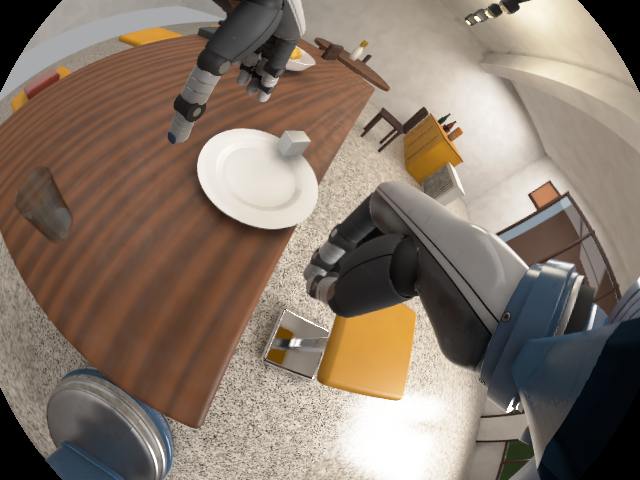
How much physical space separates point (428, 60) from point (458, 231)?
16.864ft

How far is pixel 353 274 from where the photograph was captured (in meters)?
0.12

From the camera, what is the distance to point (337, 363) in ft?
1.67

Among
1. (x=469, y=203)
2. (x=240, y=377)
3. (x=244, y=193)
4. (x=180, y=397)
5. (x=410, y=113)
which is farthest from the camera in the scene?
(x=469, y=203)

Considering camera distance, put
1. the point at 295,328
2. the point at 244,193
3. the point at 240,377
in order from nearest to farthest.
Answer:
1. the point at 244,193
2. the point at 240,377
3. the point at 295,328

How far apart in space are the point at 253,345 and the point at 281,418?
45.7 cm

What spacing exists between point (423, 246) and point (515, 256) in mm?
44

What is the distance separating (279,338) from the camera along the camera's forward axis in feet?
3.37

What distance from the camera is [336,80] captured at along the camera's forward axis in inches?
43.03

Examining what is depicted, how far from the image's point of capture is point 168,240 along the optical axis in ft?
0.92

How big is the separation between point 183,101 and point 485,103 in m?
5.58

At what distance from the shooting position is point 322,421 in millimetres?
948

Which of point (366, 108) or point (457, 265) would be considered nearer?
point (457, 265)

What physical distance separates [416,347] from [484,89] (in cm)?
515.2

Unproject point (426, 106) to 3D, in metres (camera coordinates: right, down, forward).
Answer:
(2.382, -2.986, 3.679)

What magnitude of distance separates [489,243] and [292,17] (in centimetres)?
23.0

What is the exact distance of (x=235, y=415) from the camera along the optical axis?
2.452 feet

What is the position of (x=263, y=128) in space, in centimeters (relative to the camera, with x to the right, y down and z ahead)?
(-15.4, -30.4, 51.1)

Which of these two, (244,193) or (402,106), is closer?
(244,193)

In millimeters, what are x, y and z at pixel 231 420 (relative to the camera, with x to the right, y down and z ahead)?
(-442, 901, 723)

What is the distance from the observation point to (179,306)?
0.832ft

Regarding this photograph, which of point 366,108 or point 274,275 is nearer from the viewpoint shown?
point 274,275

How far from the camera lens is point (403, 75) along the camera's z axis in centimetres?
333.8
